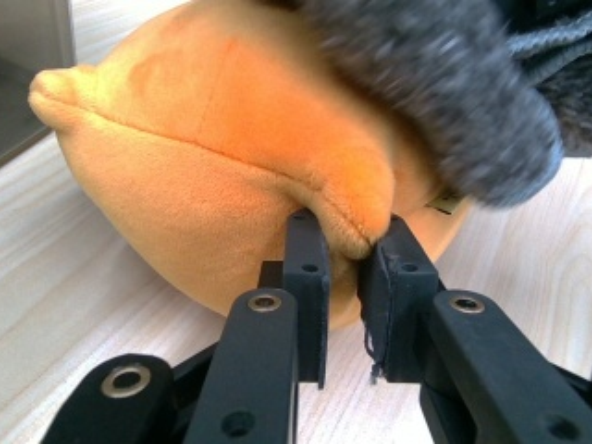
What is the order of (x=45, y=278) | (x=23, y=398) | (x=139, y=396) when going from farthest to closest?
1. (x=45, y=278)
2. (x=23, y=398)
3. (x=139, y=396)

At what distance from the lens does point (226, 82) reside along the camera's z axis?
0.115 metres

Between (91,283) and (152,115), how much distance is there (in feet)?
0.271

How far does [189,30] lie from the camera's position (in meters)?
0.122

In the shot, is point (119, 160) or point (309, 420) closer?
point (119, 160)

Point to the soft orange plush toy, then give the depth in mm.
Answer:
(221, 174), 104 mm

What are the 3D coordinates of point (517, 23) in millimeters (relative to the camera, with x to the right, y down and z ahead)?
(54, -49, 96)

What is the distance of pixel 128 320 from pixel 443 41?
13.8 centimetres

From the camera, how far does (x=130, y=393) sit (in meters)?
0.056

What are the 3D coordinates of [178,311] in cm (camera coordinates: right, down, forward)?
(-4.6, 3.5, 15.7)

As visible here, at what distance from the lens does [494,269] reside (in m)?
0.206

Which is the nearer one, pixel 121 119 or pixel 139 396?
pixel 139 396

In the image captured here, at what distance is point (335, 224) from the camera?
95 mm

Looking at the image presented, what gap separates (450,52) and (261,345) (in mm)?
79

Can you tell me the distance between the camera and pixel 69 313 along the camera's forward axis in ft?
0.484

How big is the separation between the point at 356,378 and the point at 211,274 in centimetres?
7.5

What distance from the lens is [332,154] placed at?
95mm

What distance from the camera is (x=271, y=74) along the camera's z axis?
11.2 cm
